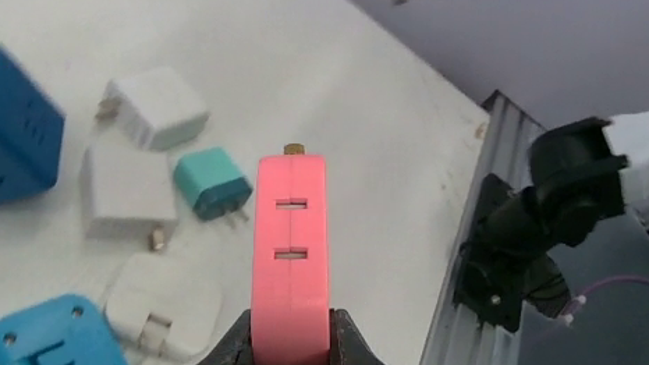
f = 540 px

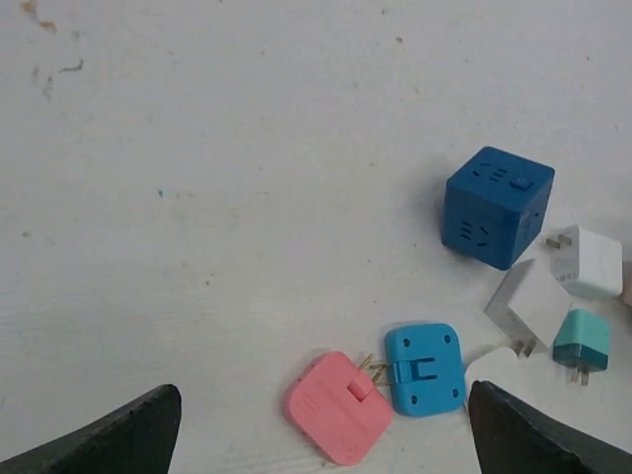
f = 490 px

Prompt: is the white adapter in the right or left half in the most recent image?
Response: right

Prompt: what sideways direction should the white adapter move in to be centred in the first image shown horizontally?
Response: right

